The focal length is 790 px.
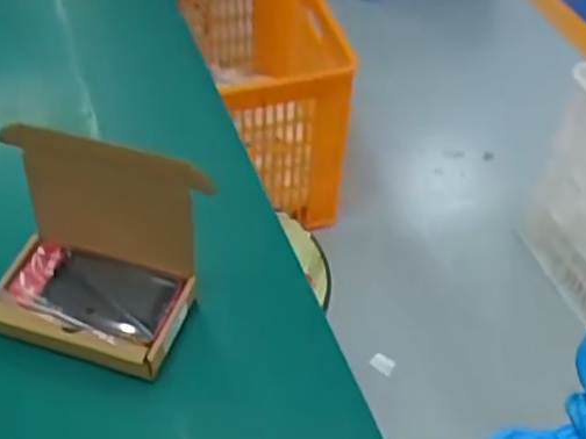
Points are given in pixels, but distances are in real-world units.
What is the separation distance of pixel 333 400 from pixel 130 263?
0.19 m

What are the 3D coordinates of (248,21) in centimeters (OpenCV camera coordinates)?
(-13.3, -59.0, 236.1)

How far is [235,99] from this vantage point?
1700 mm

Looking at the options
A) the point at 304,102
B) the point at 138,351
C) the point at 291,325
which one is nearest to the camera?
the point at 138,351

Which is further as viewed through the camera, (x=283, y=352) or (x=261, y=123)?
(x=261, y=123)

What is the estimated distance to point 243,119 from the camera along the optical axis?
5.436 feet

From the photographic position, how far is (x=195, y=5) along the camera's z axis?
7.740ft

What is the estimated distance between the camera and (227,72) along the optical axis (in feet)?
7.87

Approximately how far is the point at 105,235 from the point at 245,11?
6.001ft

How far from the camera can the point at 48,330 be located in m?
0.55

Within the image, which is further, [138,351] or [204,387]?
[204,387]

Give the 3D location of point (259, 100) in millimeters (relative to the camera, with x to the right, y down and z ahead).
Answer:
(-70, -253, 1682)

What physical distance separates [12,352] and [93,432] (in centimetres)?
9.2

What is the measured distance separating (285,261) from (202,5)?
72.43 inches

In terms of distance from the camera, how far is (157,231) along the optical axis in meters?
0.58

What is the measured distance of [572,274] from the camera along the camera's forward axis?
183.7cm

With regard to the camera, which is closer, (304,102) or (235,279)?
(235,279)

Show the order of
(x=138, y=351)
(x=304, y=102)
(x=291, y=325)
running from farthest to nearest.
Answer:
(x=304, y=102)
(x=291, y=325)
(x=138, y=351)

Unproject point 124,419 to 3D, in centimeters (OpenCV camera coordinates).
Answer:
(-13.3, 15.9, 62.6)

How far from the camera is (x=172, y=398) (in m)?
0.63

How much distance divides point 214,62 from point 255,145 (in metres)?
0.76

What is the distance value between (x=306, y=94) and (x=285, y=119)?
0.08 meters

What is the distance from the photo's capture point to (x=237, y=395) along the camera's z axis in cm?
63.0
